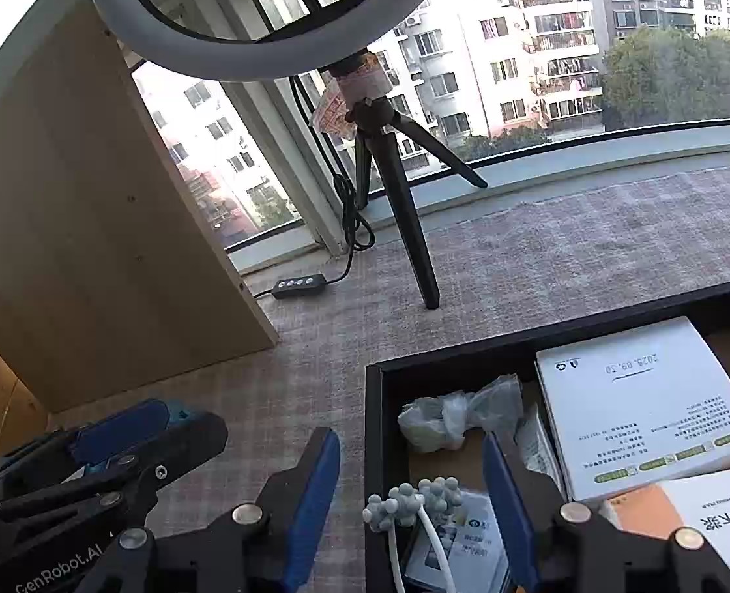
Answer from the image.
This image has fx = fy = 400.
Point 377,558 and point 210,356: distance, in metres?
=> 0.305 m
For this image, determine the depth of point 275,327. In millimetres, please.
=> 433 mm
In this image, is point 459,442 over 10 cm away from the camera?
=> Yes
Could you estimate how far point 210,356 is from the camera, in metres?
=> 0.428 m
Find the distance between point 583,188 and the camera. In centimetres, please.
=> 38.7 cm
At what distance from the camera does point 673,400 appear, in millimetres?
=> 173 mm
